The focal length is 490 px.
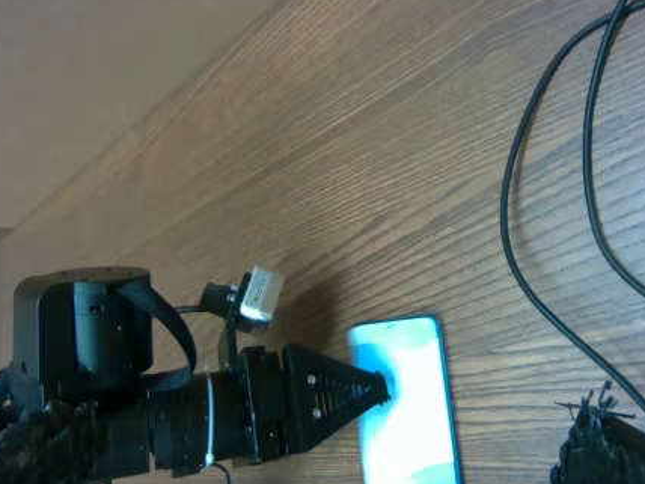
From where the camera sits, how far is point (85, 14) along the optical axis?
48.6cm

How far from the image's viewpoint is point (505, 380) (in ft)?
1.037

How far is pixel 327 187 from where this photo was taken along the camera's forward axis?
0.433 m

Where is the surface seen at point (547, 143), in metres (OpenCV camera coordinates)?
(0.147, -0.064, 0.316)

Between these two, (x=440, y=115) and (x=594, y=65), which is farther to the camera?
(x=440, y=115)

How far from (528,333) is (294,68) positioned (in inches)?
12.74

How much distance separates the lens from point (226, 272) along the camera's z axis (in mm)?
511

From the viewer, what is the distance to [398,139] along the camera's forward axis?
0.391 metres

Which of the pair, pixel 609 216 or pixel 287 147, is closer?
pixel 609 216

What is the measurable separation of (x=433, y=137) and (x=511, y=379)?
18.2 cm

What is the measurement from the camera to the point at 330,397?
0.321 meters

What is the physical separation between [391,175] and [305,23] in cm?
19.2

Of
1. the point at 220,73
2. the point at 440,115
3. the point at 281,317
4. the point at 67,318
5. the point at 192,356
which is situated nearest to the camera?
the point at 67,318

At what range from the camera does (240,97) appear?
527mm

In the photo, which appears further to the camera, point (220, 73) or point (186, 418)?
point (220, 73)

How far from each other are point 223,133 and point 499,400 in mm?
387

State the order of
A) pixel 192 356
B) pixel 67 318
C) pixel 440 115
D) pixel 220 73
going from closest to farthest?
pixel 67 318
pixel 192 356
pixel 440 115
pixel 220 73

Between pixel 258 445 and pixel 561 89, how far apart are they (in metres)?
0.294

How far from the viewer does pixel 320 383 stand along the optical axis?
321 millimetres

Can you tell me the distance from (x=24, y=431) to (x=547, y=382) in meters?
0.297

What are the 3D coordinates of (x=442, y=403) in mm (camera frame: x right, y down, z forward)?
(83, 112, 335)

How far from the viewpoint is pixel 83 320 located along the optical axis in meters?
0.266

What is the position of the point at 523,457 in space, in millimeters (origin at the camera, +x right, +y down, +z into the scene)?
(128, 137, 304)
